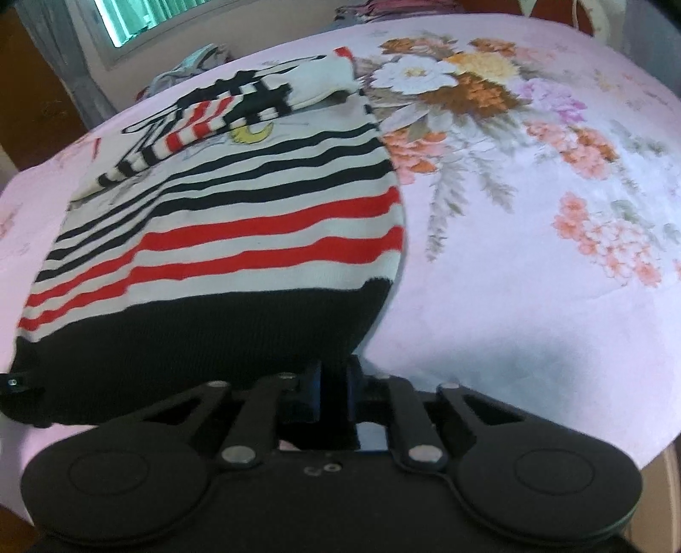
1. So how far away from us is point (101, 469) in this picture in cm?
Maybe 4.2cm.
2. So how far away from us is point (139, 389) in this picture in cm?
Maybe 16.8cm.
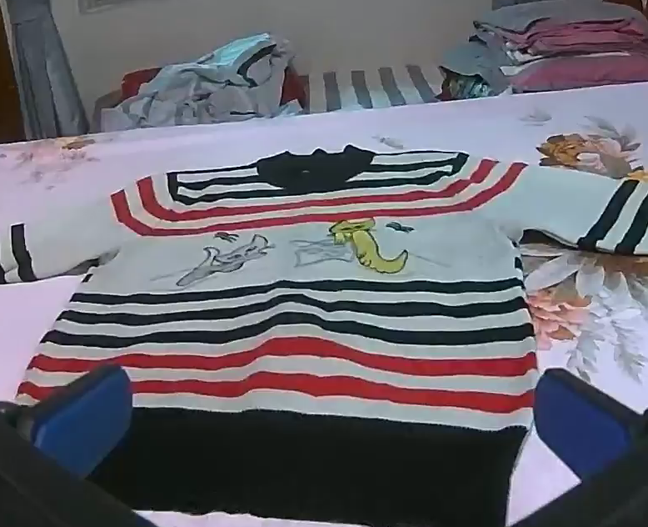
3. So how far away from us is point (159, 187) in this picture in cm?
Maybe 79.5cm.
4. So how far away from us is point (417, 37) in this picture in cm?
Maybe 221.4cm.
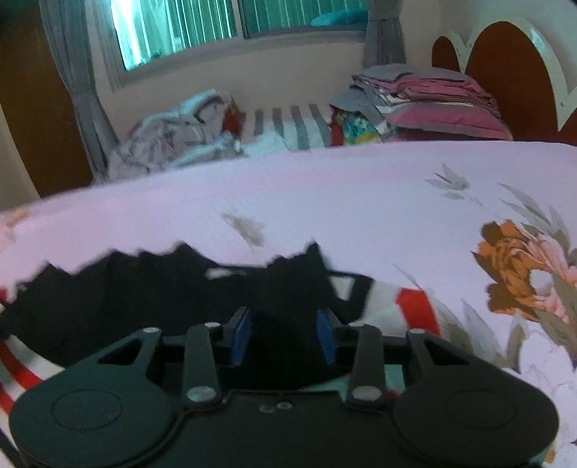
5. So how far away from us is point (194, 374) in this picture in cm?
Maybe 6.2cm.
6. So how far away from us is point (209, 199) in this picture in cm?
Maybe 30.5cm.
